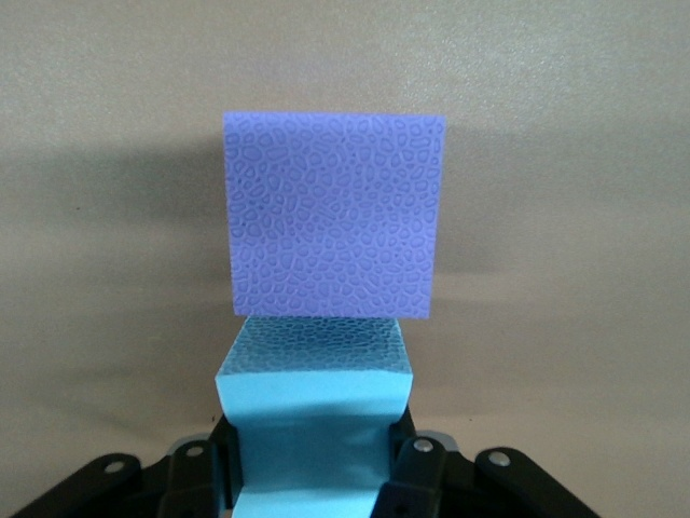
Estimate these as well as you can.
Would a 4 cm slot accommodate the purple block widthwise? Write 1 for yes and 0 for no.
0

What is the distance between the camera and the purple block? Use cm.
11.4

